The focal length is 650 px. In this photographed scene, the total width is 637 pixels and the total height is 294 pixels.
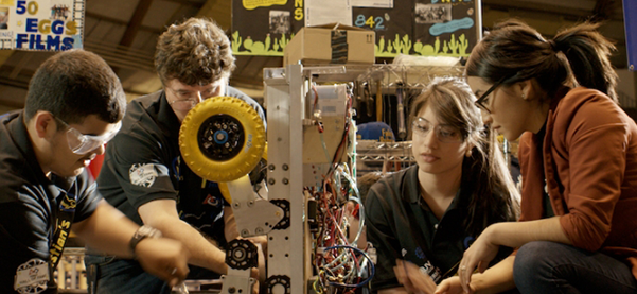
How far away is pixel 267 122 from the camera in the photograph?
5.26ft

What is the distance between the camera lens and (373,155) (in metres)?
3.85

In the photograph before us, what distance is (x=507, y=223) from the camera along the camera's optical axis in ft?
5.83

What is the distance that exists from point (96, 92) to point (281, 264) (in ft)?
2.38

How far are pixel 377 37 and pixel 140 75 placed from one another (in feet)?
17.7

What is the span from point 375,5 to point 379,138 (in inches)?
44.8

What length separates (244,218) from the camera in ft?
5.07

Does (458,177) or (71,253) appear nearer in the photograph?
(458,177)

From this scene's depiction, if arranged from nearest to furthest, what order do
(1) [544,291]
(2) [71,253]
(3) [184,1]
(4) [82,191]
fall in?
(1) [544,291] → (4) [82,191] → (2) [71,253] → (3) [184,1]

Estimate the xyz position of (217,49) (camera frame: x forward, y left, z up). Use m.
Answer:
(2.40, 0.37, 0.36)

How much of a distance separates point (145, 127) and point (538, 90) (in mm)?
1401

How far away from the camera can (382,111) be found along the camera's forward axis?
4.25 metres

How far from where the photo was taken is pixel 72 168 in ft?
6.11

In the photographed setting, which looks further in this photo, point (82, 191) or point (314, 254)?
point (82, 191)

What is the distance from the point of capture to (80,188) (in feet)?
7.07

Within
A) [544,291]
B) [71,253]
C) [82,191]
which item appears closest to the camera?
[544,291]

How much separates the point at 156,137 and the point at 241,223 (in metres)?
1.00

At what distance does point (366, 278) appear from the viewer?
1.98 m

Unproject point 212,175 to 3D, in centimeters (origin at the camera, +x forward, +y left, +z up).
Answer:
(155, 25, -7)

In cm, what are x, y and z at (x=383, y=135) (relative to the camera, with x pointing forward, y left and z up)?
(386, -38, 7)

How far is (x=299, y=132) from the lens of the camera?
1.56 m

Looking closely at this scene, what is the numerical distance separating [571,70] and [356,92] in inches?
95.9

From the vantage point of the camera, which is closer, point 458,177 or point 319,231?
point 319,231
